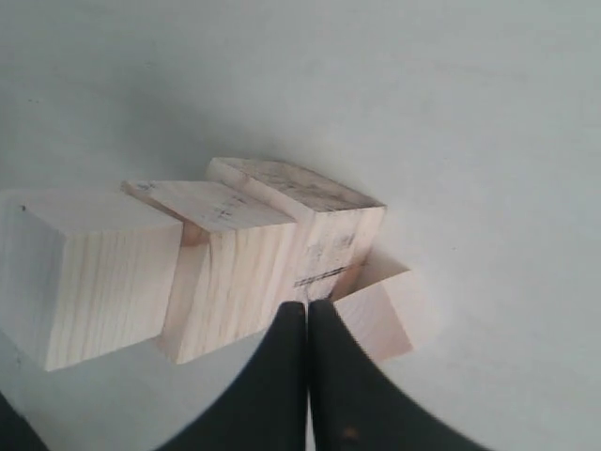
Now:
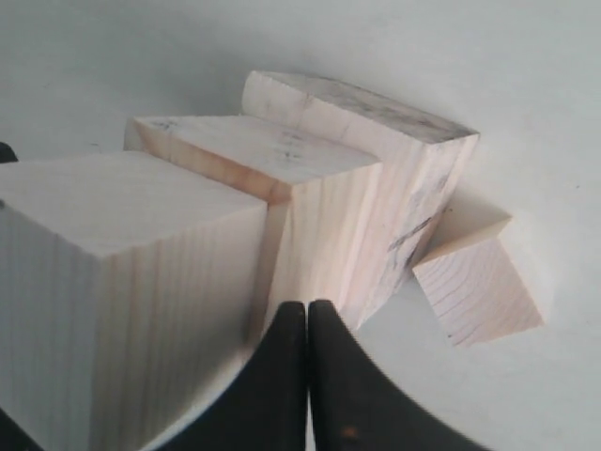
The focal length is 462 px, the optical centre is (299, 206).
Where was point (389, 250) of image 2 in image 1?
[295, 286]
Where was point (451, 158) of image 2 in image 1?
[350, 223]
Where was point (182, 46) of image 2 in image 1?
[183, 129]
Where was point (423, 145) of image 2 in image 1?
[314, 212]
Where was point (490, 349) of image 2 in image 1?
[397, 379]
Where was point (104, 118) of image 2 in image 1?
[121, 181]
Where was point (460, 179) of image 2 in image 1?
[374, 240]
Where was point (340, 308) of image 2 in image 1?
[261, 328]
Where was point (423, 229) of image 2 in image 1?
[336, 276]
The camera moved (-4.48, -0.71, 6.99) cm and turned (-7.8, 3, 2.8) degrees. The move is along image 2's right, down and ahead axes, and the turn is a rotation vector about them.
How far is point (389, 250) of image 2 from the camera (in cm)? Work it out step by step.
Match in image 1: (295, 286)
Lens distortion: small
Corrected for the turn = (295, 286) rotated by (7.8, -3, -2.8) degrees = (273, 223)
Parallax in x = 273 - 389 = -116 px
Pixels from centre = 273 - 299 = -26 px
Depth = (focal length * move right - pixels from centre * move ahead) / parallax = (462 * (-4.48) - (-26) * 6.99) / (-116) = (-2069.76 - (-181.74)) / (-116) = -1888.02 / (-116) = 16.3 cm
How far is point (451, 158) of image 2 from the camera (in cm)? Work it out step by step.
Match in image 1: (350, 223)
Lens distortion: small
Corrected for the turn = (350, 223) rotated by (7.8, -3, -2.8) degrees = (325, 158)
Parallax in x = 325 - 451 = -126 px
Pixels from centre = 325 - 299 = 26 px
Depth = (focal length * move right - pixels from centre * move ahead) / parallax = (462 * (-4.48) - 26 * 6.99) / (-126) = (-2069.76 - 181.74) / (-126) = -2251.5 / (-126) = 17.9 cm
